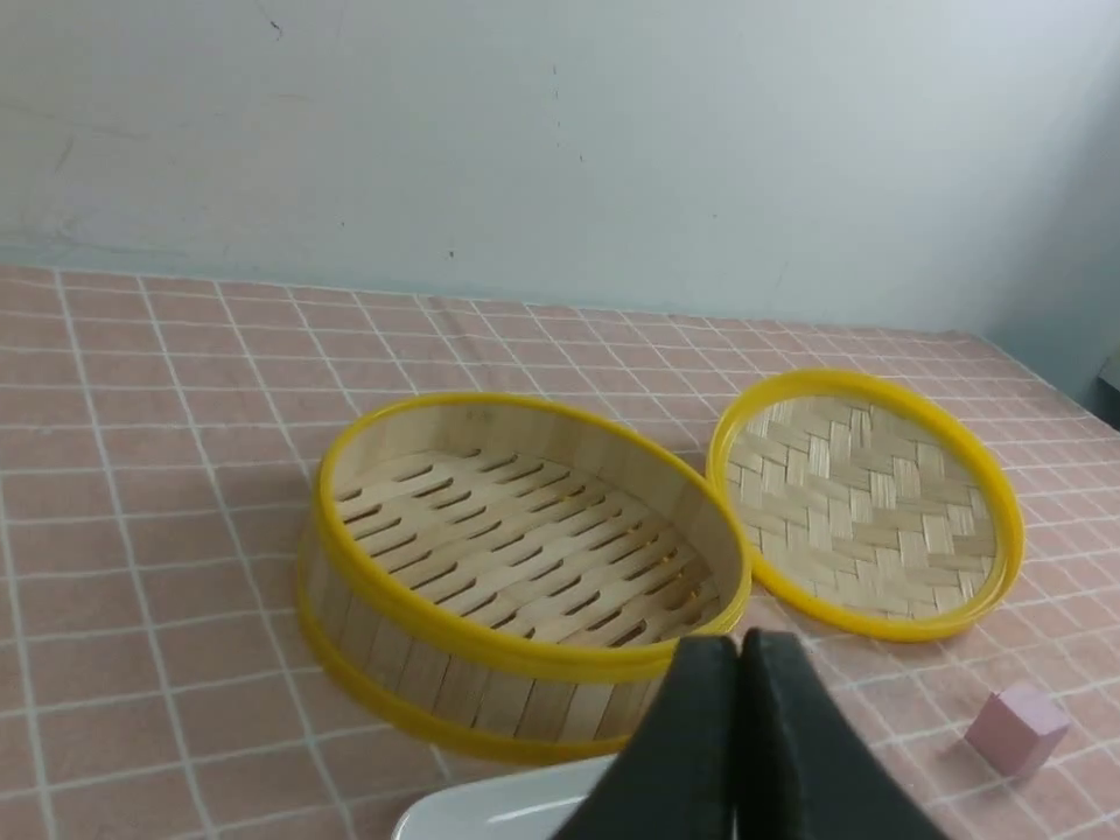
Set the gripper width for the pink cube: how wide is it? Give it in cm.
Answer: The width across the pink cube works out to 5.0 centimeters.
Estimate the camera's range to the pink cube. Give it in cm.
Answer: The distance between the lens and the pink cube is 57.5 centimeters.
